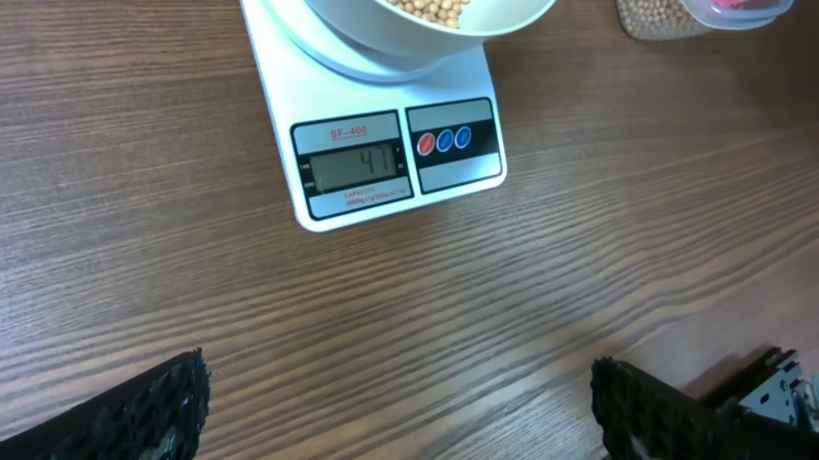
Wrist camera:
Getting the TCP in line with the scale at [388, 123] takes 14 millimetres left and 20 millimetres up.
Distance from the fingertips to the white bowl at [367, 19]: 157 millimetres.
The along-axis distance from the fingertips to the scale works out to 185 millimetres.
